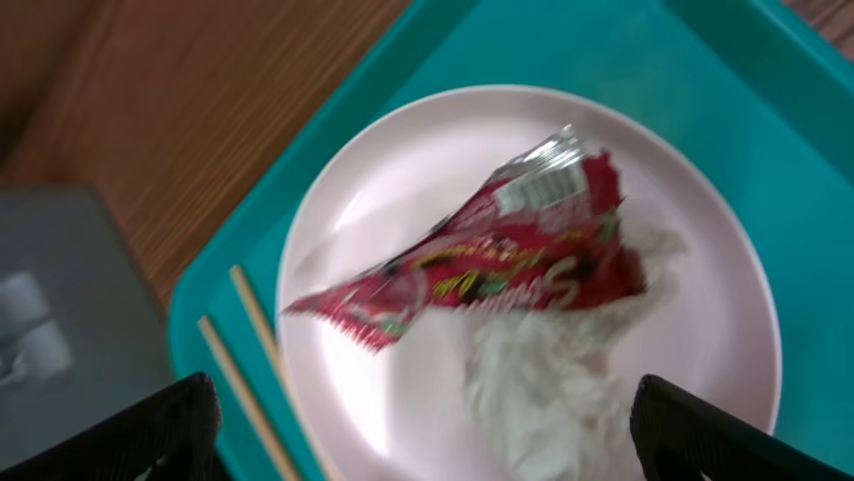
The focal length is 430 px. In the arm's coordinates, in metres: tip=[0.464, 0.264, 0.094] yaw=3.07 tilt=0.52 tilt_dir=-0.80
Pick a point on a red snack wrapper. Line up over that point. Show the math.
Red snack wrapper: pixel (526, 253)
Spot straight below the gripper: (506, 310)
Error right in the image: about 0.011 m
Error up in the image: about 0.027 m
Image right, in the arm's axes = (cos(yaw), sin(yaw)) = (cos(3.07), sin(3.07)) = (-0.997, 0.072)
Image up, in the arm's axes = (-sin(yaw), cos(yaw)) = (-0.072, -0.997)
Move = error right * image right + error up * image up = 0.011 * (-0.997, 0.072) + 0.027 * (-0.072, -0.997) = (-0.013, -0.026) m
Goal = tip + move = (0.464, 0.264) + (-0.013, -0.026) = (0.451, 0.238) m
Distance to move = sqrt((-0.013)^2 + (-0.026)^2) = 0.029 m
Lined up to begin with (within 0.02 m)? 0.029 >= 0.02, so no
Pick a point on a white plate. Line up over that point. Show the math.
White plate: pixel (390, 426)
Spot straight below the gripper: (506, 310)
Error right in the image: about -0.053 m
Error up in the image: about -0.060 m
Image right, in the arm's axes = (cos(yaw), sin(yaw)) = (cos(3.07), sin(3.07)) = (-0.997, 0.072)
Image up, in the arm's axes = (-sin(yaw), cos(yaw)) = (-0.072, -0.997)
Move = error right * image right + error up * image up = -0.053 * (-0.997, 0.072) + (-0.060) * (-0.072, -0.997) = (0.057, 0.056) m
Goal = tip + move = (0.464, 0.264) + (0.057, 0.056) = (0.521, 0.320) m
Distance to move = sqrt(0.057^2 + 0.056^2) = 0.080 m
Lined up to begin with (within 0.02 m)? 0.080 >= 0.02, so no
